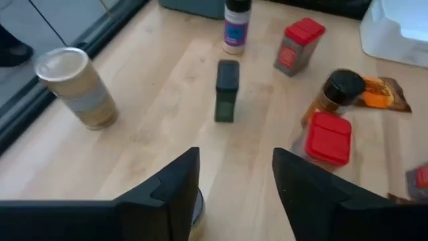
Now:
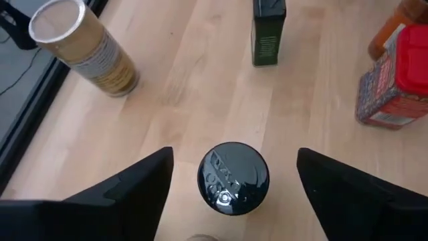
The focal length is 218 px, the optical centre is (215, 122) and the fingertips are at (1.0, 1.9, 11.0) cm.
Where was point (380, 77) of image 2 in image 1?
[302, 144]
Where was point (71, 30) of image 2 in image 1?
[73, 75]
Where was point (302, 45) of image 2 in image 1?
[254, 110]
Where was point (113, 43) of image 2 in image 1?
[102, 86]
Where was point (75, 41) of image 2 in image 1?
[73, 82]
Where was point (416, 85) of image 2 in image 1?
[317, 153]
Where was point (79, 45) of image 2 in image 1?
[75, 85]
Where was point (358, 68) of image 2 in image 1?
[293, 133]
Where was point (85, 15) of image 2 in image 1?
[86, 65]
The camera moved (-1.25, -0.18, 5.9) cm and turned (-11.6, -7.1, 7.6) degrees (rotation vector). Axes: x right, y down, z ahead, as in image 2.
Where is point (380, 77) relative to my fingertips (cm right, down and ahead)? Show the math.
Same point in image 1: (302, 144)
Lens distortion: small
Corrected for the turn = (302, 144) rotated by (11.6, 7.1, -7.6) degrees = (335, 85)
Shift in x = 335 − 380 = -45 px
Pixels from centre = 335 − 215 = 120 px
Depth = (focal length × move right − pixels from centre × move ahead) ÷ shift = (218 × (-1.25) − 120 × 5.9) ÷ (-45) = (-272.5 − 708) ÷ (-45) = -980.5 ÷ (-45) = 21.8 cm
Right of the camera ≈ 16.7 cm
Down from the camera ≈ -4.5 cm
Offset = (right, down, depth) − fingertips = (16.7, -4.5, 21.8) − (1.0, 1.9, 11.0) = (15.7, -6.4, 10.8) cm
Between the fingers? no
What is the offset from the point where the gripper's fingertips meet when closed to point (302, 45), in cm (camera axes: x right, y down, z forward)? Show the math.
Same point in image 1: (254, 110)
Lens distortion: small
Corrected for the turn = (254, 110) rotated by (11.6, 7.1, -7.6) degrees = (279, 56)
Shift in x = 279 − 302 = -23 px
Pixels from centre = 279 − 215 = 64 px
Depth = (focal length × move right − pixels from centre × move ahead) ÷ shift = (218 × (-1.25) − 64 × 5.9) ÷ (-23) = (-272.5 − 377.6) ÷ (-23) = -650.1 ÷ (-23) = 28.3 cm
Right of the camera ≈ 11.4 cm
Down from the camera ≈ -10.2 cm
Offset = (right, down, depth) − fingertips = (11.4, -10.2, 28.3) − (1.0, 1.9, 11.0) = (10.4, -12.1, 17.3) cm
Between the fingers? no
